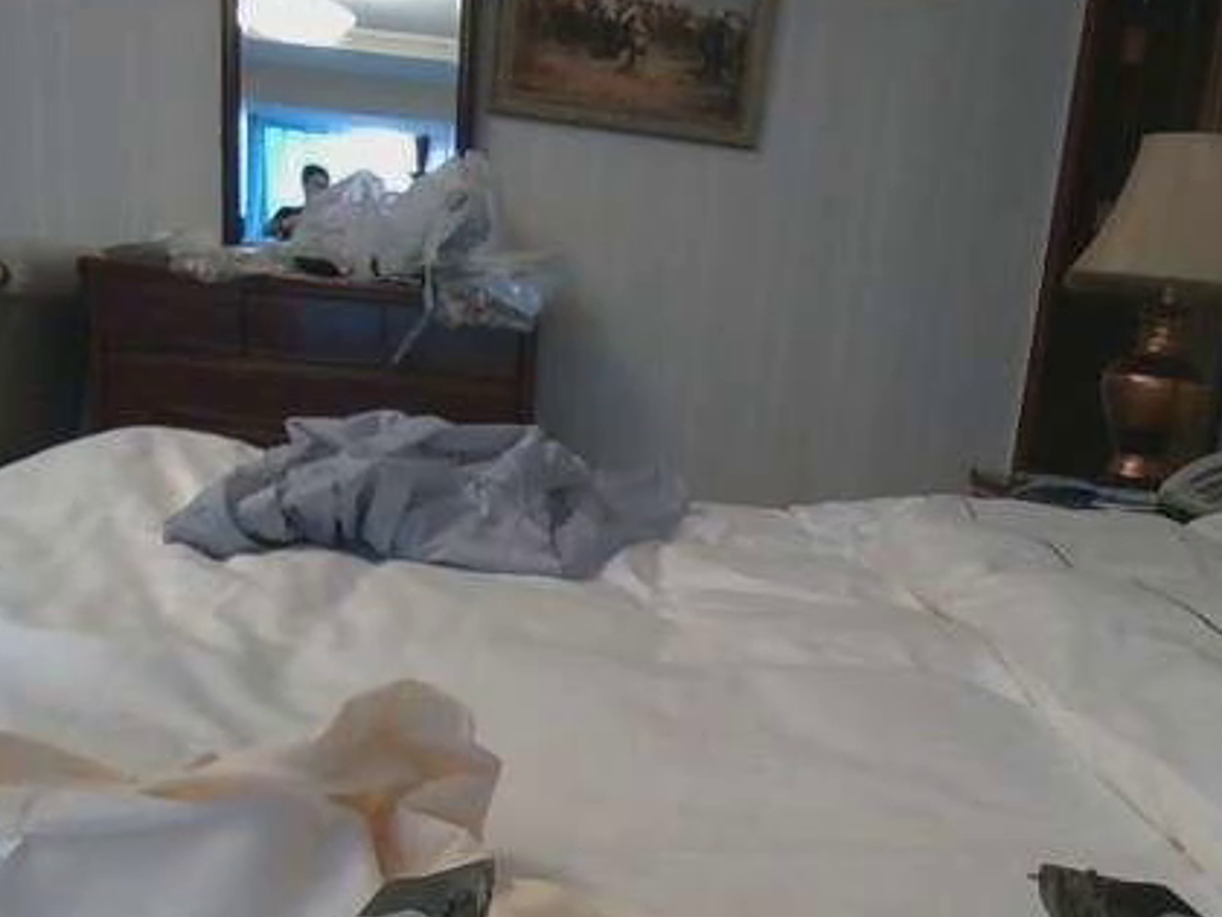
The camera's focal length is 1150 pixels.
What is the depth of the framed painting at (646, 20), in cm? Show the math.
True size ≈ 80.0 cm
Opposite edges: (501, 1), (772, 37)
Size in the image = √((772 − 501)² + (37 − 1)²) = 273 px
Depth = focal length × true size ÷ size in the image = 1150 × 80.0 ÷ 273 = 337.0 cm
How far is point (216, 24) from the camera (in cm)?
321.4
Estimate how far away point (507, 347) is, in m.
3.052
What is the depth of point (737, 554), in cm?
133.9
